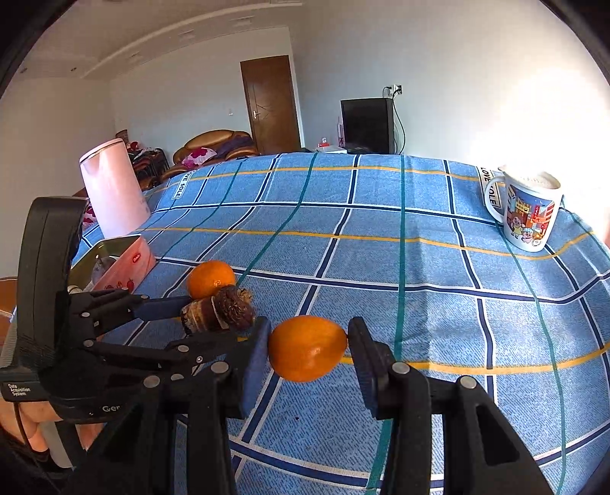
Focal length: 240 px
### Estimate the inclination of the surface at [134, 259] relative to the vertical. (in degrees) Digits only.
2

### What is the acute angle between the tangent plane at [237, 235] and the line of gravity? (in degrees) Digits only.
90

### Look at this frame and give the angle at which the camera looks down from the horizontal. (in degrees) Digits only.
34

